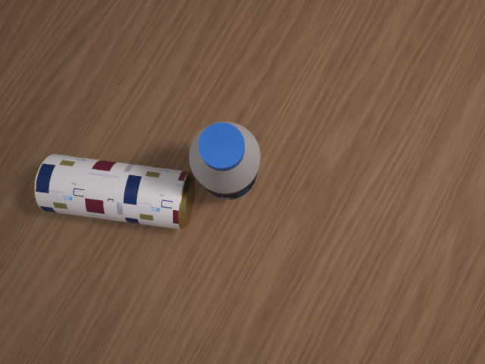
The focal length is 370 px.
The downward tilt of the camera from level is 83°.
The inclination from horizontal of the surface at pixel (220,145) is 0°.
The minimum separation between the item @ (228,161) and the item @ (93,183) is 0.5cm.
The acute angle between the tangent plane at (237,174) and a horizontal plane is 62°.
